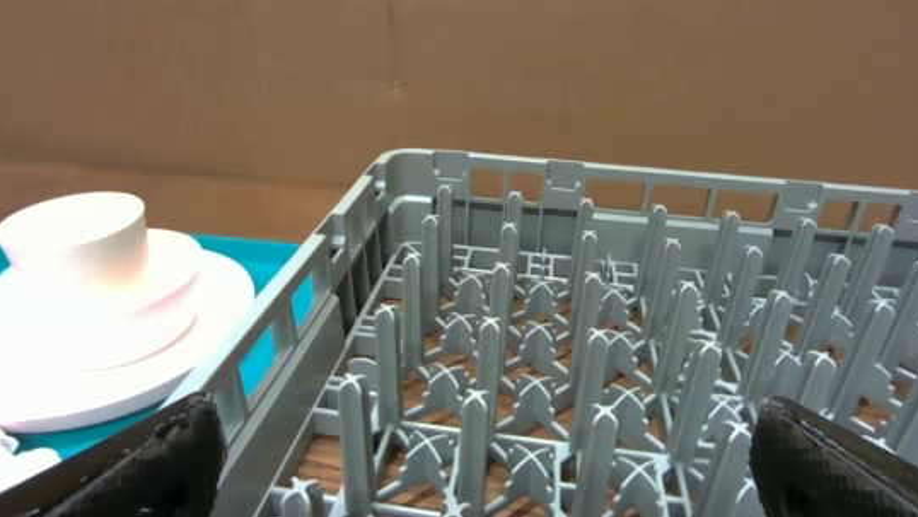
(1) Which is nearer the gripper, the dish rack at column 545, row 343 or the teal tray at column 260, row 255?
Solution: dish rack
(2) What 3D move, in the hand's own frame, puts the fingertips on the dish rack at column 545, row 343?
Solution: right: 3.8 cm, down: 15.2 cm and forward: 22.4 cm
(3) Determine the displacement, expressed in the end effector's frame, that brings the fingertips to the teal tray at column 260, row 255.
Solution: left: 19.7 cm, down: 15.5 cm and forward: 35.1 cm
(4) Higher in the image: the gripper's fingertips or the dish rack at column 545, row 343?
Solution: the dish rack at column 545, row 343
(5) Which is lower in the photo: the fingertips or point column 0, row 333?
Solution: the fingertips
